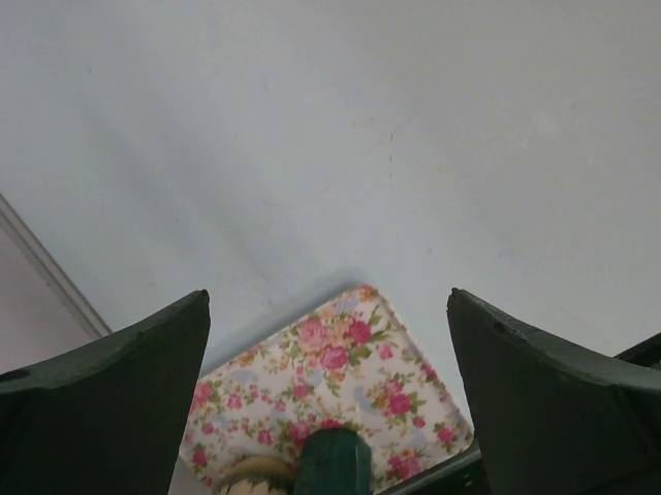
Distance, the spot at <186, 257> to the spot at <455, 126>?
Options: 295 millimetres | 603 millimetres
295 millimetres
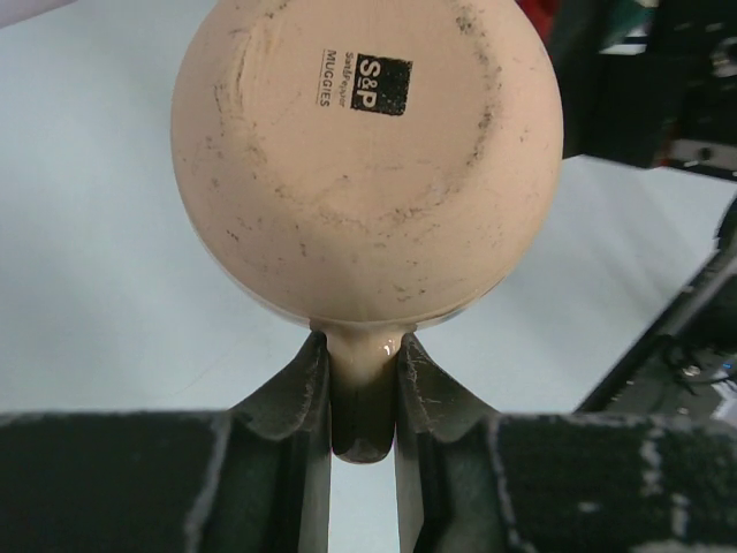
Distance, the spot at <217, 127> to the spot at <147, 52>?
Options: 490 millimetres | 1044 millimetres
490 millimetres
